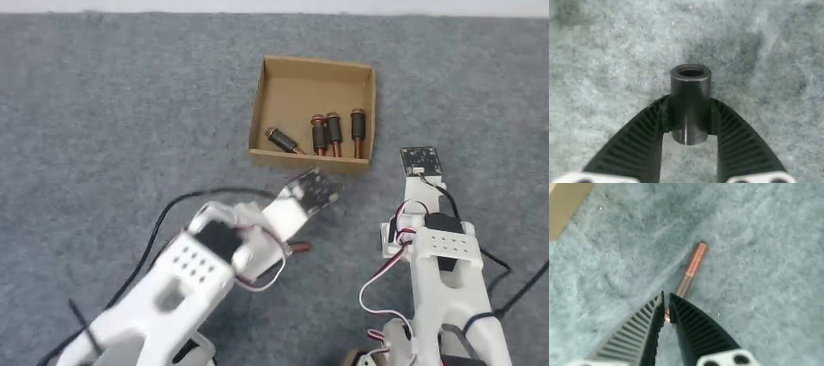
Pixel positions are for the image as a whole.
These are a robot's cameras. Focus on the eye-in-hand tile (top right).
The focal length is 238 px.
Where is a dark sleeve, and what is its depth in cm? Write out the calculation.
Position in the image: (689, 89)
Edges: (690, 64), (691, 145)
Size in pixels = sqrt((691 - 690)**2 + (145 - 64)**2) = 81 px
Real size ~ 4.0 cm
Distance = focal length * real size / size in pixels = 238 * 4.0 / 81 = 11.8 cm
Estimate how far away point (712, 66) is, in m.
0.131
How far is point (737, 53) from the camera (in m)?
0.130
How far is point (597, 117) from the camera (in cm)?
13.4
